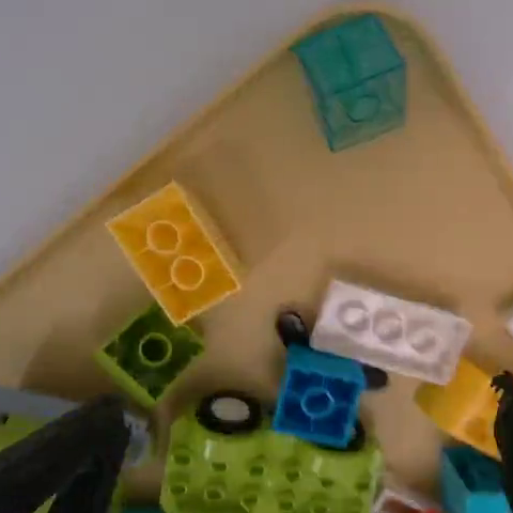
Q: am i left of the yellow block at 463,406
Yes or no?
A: Yes.
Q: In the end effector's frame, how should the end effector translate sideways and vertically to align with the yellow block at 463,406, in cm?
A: 6.9 right, 7.0 down
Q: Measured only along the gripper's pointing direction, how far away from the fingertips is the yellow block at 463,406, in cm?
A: 7.0
